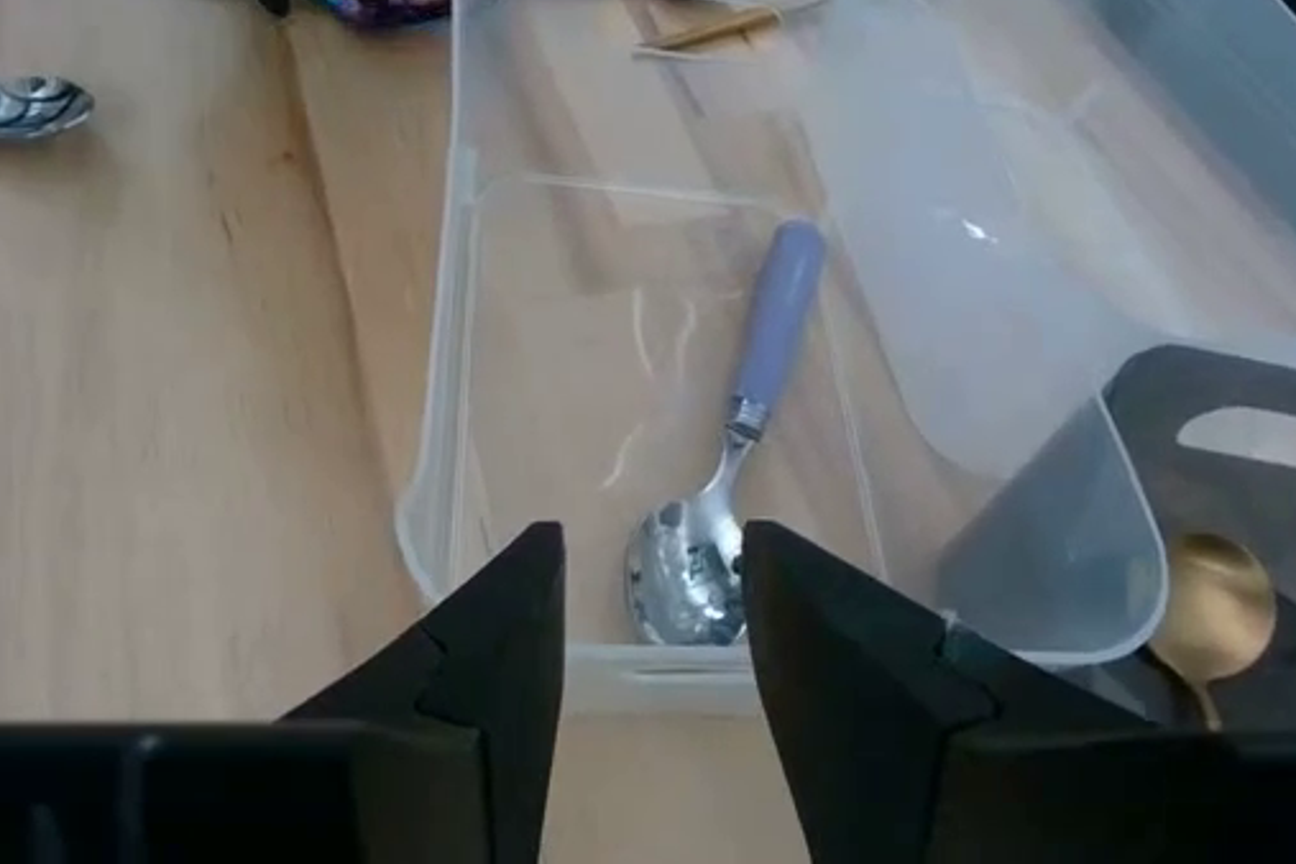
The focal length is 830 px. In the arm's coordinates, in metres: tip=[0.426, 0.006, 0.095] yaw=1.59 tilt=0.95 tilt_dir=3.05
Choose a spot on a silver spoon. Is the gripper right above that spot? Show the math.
Silver spoon: at (719, 492)
Going straight down, the gripper lands at: (565, 729)
Error right in the picture ≈ 0.041 m
Error up in the picture ≈ 0.063 m
Picture right, in the arm's axes = (cos(yaw), sin(yaw)) = (cos(1.59), sin(1.59)) = (-0.019, 1.000)
Picture up, in the arm's axes = (-sin(yaw), cos(yaw)) = (-1.000, -0.019)
Move = error right × picture right + error up × picture up = 0.041 × (-0.019, 1.000) + 0.063 × (-1.000, -0.019) = (-0.064, 0.040) m
Goal = tip + move = (0.426, 0.006) + (-0.064, 0.040) = (0.362, 0.046) m
Distance to move = √((-0.064)² + 0.040²) = 0.075 m
Lined up (within 0.02 m)? 0.075 ≥ 0.02, so no
